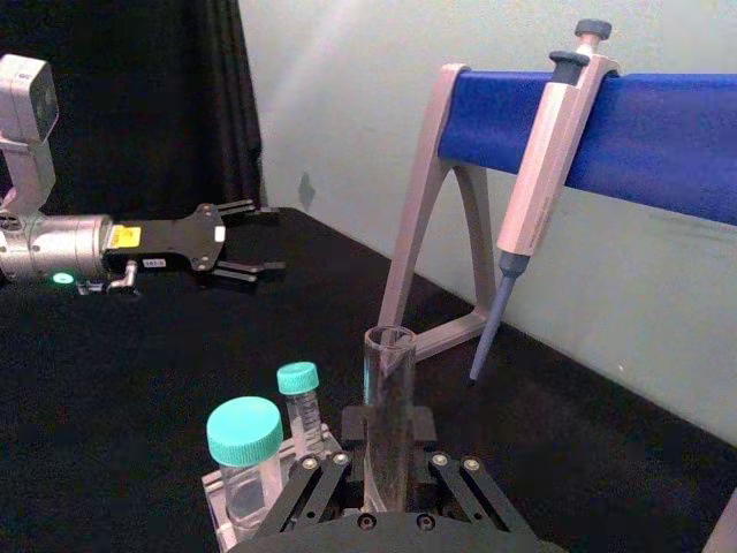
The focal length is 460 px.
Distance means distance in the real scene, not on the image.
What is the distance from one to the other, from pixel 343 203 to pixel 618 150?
1.790 feet

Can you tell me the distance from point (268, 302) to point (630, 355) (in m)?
0.395

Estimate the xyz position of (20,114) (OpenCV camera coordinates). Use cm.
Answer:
(-21.6, -10.1, 28.1)

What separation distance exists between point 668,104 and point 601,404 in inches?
10.32

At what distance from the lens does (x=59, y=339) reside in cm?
48.5

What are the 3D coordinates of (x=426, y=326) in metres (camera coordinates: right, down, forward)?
(0.069, 0.056, 0.513)

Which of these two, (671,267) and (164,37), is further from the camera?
(164,37)

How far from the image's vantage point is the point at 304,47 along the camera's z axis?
738 mm

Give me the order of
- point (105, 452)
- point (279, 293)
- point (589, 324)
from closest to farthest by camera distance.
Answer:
1. point (105, 452)
2. point (589, 324)
3. point (279, 293)

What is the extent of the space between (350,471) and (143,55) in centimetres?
95.5

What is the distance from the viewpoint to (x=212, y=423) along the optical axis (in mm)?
205

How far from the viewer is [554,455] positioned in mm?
346

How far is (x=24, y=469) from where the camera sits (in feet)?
1.080

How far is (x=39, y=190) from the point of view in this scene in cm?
32.9

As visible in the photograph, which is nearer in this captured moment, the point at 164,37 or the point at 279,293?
the point at 279,293

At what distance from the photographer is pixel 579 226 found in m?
0.415

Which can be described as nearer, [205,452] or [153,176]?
[205,452]

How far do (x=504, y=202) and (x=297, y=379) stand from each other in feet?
1.094

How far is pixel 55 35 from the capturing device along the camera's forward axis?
769mm

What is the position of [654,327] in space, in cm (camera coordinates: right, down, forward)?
(24.6, 4.4, 38.3)

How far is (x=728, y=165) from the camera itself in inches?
8.42

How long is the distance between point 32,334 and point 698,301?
643 mm

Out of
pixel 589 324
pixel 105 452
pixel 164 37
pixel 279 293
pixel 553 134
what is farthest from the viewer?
pixel 164 37
